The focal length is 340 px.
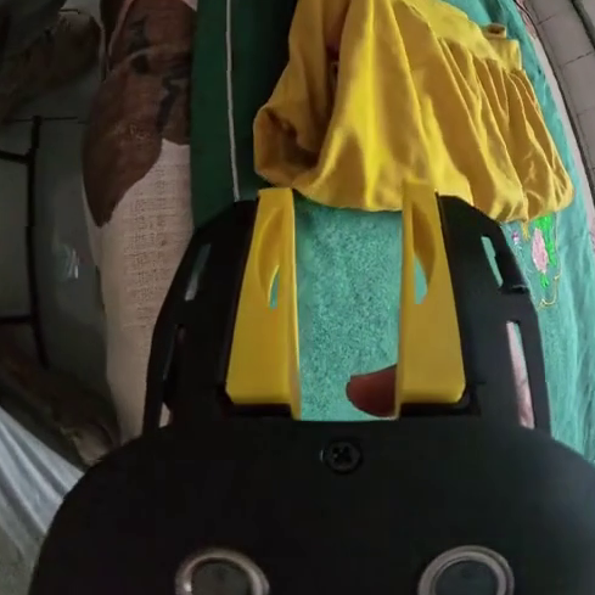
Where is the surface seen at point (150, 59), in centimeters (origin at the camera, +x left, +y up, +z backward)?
(11.4, 15.9, -19.4)

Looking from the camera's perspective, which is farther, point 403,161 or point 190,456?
point 403,161

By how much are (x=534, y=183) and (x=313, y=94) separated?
0.398 m

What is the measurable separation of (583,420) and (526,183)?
59.6 cm

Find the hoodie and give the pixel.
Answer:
(399, 90)

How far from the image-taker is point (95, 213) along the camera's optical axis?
21.4 cm

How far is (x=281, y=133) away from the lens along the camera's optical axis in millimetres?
206

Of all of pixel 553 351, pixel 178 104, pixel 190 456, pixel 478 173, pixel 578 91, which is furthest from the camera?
pixel 578 91

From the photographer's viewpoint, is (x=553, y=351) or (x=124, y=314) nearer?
(x=124, y=314)

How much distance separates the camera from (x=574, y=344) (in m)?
0.539

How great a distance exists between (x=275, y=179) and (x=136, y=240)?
0.316ft

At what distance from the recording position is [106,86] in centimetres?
20.0

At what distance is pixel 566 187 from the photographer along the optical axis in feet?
1.485

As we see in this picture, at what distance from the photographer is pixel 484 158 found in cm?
28.8

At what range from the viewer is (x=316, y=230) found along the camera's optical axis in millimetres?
243

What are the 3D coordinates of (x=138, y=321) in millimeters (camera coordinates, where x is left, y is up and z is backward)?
(99, -19, -207)

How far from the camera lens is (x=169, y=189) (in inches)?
8.01

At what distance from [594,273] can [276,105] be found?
0.827 metres
